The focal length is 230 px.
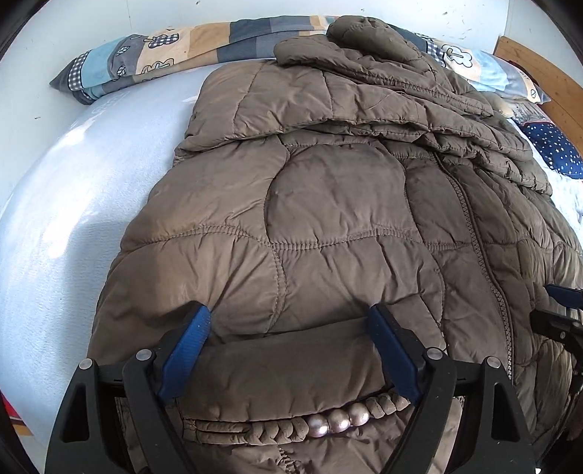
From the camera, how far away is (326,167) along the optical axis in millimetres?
151

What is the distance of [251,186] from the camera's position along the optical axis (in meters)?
0.144

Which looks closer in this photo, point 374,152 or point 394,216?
point 394,216

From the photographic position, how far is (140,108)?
1.110 ft

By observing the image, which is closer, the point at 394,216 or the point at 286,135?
the point at 394,216

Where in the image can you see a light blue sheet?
(86, 190)

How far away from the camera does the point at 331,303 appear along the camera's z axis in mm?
106

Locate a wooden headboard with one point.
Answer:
(544, 70)

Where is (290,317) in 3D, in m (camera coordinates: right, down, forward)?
(0.000, 0.038, 0.103)

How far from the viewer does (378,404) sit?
75mm

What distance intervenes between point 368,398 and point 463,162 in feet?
0.778

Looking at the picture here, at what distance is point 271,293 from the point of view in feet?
0.357

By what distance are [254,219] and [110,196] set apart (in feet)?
0.629

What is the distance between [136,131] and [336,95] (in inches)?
12.22

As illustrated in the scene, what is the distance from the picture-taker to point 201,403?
0.247ft

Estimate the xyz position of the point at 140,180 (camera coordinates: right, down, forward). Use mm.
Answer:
(-162, -62, 202)

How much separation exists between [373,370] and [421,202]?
0.385ft

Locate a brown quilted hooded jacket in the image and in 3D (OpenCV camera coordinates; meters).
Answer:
[339,204], at (0.029, -0.020, 0.134)

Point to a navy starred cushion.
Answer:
(555,148)

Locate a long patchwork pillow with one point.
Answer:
(187, 51)

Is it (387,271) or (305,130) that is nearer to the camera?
(387,271)

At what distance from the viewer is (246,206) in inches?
5.31
